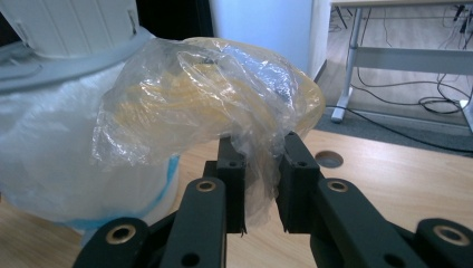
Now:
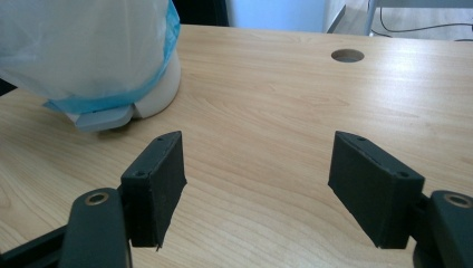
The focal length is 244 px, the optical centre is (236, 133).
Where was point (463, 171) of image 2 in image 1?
out of view
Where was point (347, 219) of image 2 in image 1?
out of view
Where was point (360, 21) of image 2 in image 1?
[340, 75]
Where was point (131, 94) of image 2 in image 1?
[136, 214]
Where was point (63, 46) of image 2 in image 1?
[81, 194]
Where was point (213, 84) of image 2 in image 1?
hidden
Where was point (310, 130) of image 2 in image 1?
[298, 252]
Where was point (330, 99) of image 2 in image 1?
hidden
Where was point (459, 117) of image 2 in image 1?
hidden
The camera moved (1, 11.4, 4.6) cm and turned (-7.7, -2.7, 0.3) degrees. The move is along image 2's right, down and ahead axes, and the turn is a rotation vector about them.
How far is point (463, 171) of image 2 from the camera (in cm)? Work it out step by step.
Match in image 1: out of view, so can't triangulate
Estimated depth ~ 21.4 cm
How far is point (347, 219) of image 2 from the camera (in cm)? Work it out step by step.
Match in image 1: out of view, so can't triangulate
Estimated depth ~ 19.6 cm
